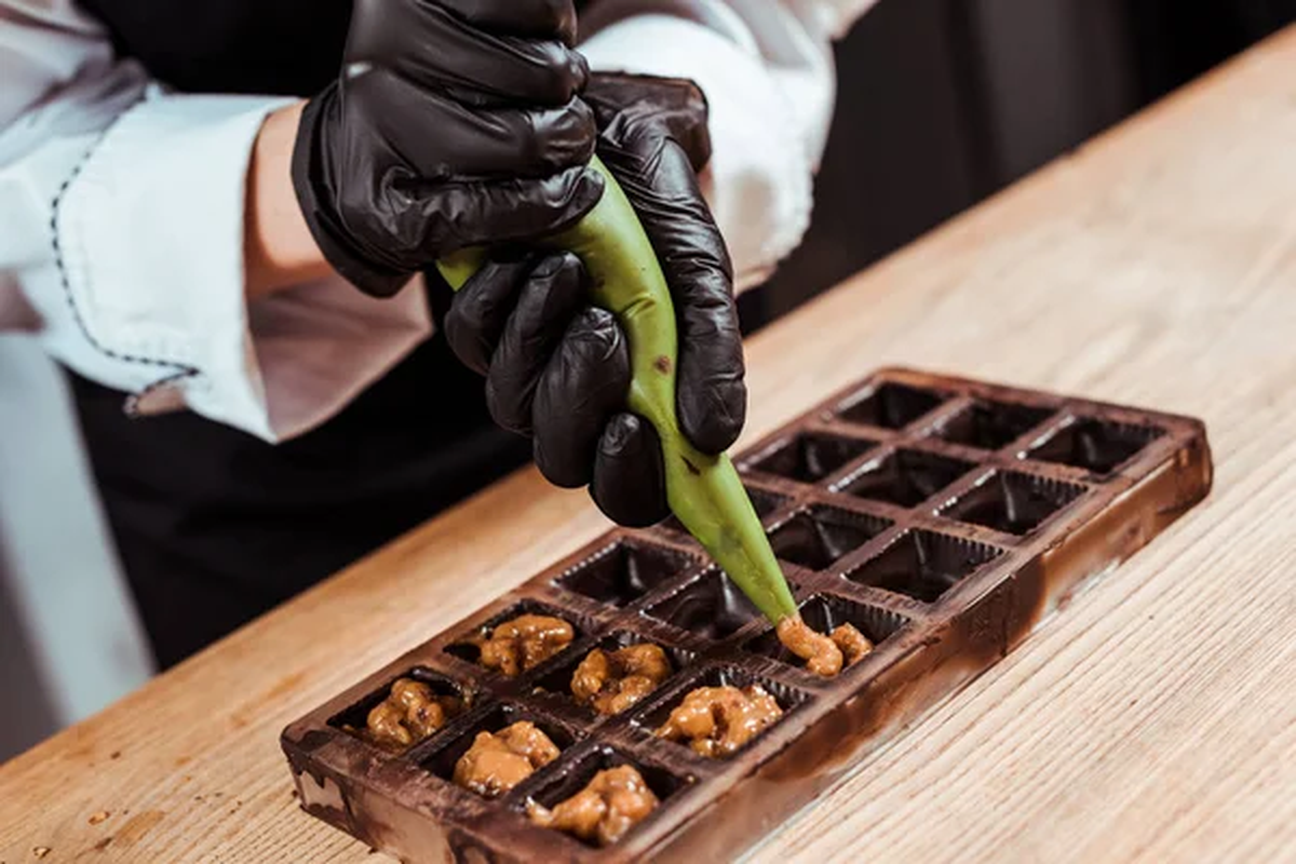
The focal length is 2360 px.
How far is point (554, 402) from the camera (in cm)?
59.9
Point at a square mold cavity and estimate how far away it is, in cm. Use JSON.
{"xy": [720, 681], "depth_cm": 61.2}
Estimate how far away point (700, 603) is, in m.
0.666
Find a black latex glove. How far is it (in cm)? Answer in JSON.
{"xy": [588, 344], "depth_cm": 59.0}
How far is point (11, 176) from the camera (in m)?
0.755
